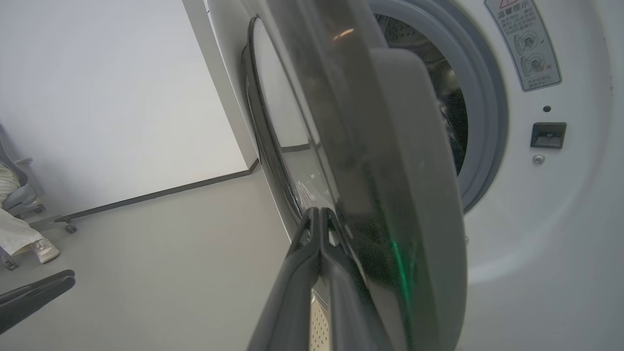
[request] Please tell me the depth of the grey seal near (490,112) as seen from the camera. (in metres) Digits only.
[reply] 0.200
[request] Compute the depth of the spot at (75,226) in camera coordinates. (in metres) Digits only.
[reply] 1.583
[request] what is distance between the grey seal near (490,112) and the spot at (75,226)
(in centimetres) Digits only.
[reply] 231.2
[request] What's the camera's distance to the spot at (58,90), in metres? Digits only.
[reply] 1.253
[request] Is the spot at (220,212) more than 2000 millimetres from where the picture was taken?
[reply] No.
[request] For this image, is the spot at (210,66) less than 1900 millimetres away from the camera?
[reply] Yes.
